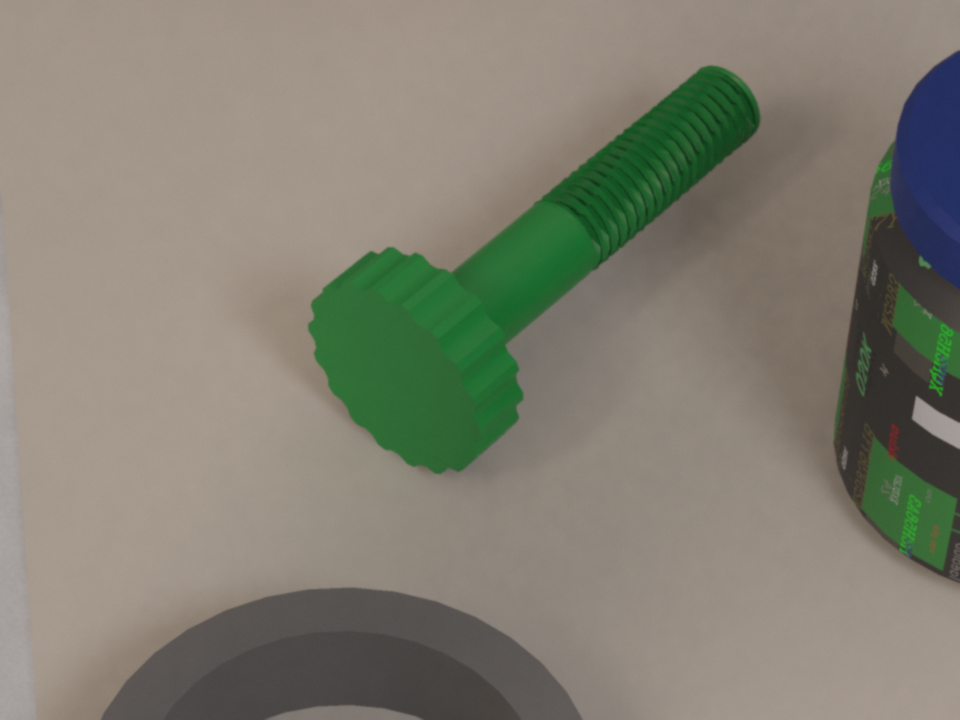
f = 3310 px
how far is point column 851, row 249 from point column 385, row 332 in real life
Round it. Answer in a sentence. The distance is about 13 centimetres.
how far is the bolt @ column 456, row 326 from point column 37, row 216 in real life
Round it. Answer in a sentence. The distance is about 13 centimetres.
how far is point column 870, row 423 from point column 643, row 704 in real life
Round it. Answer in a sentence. The distance is about 7 centimetres.
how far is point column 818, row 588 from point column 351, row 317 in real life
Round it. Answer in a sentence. The distance is about 11 centimetres.
